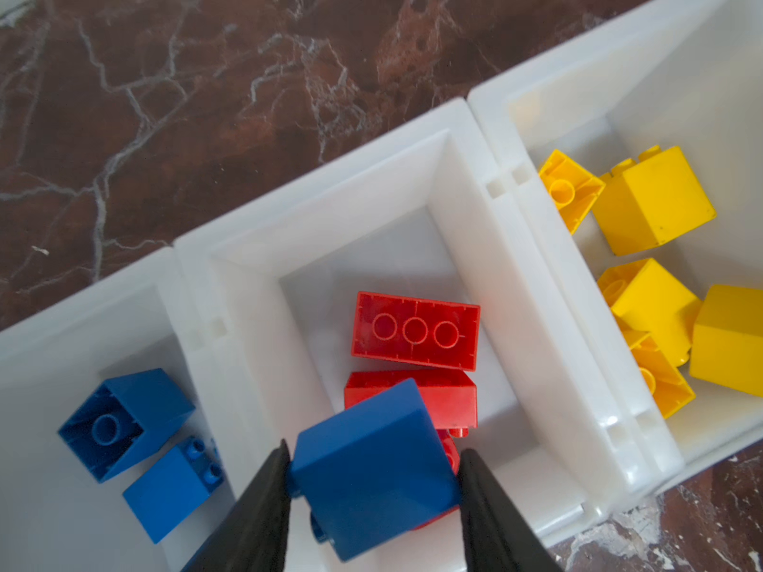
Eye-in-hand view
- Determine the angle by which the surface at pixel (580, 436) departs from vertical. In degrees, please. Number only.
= 1
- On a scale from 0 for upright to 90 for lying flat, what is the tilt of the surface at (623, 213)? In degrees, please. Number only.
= 3
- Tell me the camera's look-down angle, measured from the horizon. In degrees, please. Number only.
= 85
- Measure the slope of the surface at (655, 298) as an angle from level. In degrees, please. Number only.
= 2
